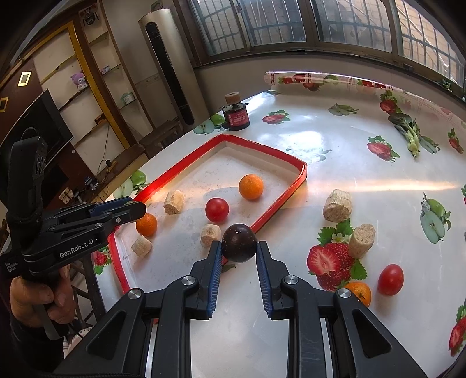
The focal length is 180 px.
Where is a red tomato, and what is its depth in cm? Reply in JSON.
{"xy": [217, 209], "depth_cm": 22.9}
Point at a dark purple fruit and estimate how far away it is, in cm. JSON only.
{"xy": [239, 242], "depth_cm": 11.9}
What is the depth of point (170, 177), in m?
0.321
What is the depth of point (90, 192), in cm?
136.3
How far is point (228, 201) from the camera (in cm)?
26.5
